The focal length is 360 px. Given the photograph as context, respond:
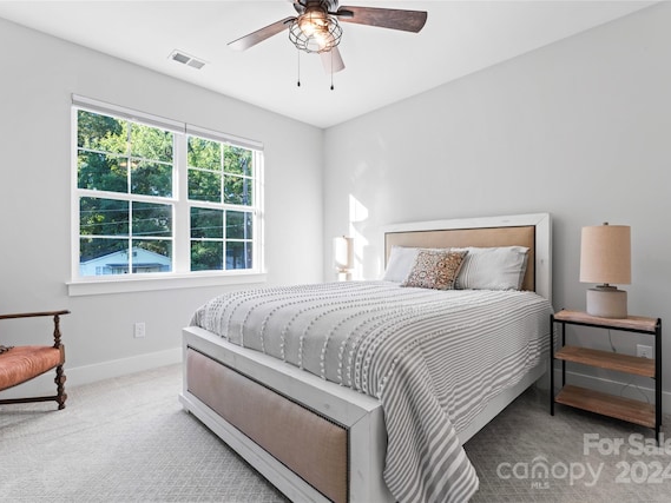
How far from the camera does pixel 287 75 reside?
340cm

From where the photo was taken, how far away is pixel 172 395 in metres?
2.65

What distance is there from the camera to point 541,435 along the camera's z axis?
2.09 m

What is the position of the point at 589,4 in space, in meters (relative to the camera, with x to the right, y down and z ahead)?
(1.71, -1.67, 2.46)

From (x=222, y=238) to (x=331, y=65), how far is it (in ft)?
7.29

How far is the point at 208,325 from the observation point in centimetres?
229

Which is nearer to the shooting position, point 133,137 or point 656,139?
point 656,139

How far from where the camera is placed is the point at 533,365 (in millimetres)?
2335

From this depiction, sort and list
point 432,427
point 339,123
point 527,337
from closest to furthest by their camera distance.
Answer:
point 432,427
point 527,337
point 339,123

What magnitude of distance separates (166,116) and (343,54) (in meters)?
1.74

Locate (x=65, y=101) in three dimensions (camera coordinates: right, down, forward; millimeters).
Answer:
(-2127, -1180, 2776)

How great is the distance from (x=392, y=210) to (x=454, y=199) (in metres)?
0.75

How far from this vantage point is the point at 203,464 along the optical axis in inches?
70.0

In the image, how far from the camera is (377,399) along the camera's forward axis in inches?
48.9

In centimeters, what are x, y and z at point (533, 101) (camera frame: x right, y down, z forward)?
(164, -124, 302)

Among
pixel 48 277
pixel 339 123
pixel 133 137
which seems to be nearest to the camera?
pixel 48 277

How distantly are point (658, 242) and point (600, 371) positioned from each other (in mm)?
990

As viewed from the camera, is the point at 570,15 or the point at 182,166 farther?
the point at 182,166

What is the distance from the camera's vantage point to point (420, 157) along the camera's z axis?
12.4 feet

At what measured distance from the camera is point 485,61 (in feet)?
10.4

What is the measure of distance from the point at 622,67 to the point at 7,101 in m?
4.39

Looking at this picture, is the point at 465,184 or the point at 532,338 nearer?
the point at 532,338

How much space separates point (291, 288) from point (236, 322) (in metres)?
0.70
